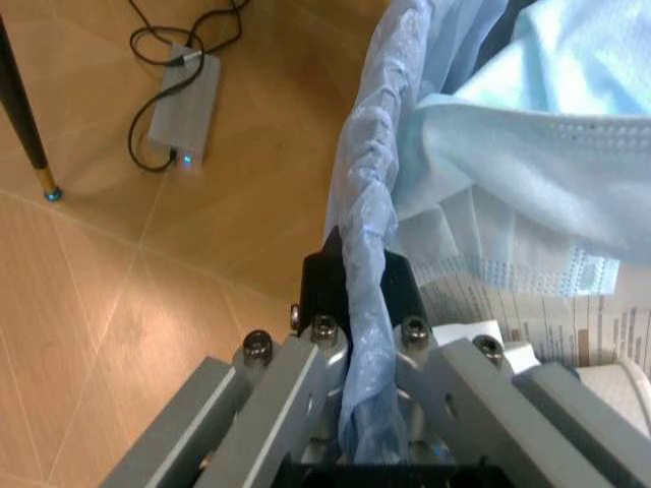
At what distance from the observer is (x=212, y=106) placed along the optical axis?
3.039 feet

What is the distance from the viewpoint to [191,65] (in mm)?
933

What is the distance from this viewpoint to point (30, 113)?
606 millimetres

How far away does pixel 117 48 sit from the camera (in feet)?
3.054

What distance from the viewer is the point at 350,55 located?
118.7 centimetres

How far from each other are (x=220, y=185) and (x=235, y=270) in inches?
7.42

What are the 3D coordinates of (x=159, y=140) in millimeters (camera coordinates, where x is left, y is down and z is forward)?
(424, -207, 855)

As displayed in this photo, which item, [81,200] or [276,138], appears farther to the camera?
[276,138]

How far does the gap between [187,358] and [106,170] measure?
416 mm

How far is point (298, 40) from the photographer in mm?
1135

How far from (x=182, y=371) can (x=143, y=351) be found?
0.093 meters

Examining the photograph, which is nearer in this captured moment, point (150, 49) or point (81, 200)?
point (81, 200)

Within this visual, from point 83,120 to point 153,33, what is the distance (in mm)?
283

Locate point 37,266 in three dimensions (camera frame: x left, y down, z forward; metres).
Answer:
(0.644, 0.032, 0.743)

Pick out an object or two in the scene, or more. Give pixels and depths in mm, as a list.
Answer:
- power brick (184, 107): 899 mm

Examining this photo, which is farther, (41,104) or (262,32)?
(262,32)

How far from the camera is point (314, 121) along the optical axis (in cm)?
106.8

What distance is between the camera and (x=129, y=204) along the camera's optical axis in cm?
83.4
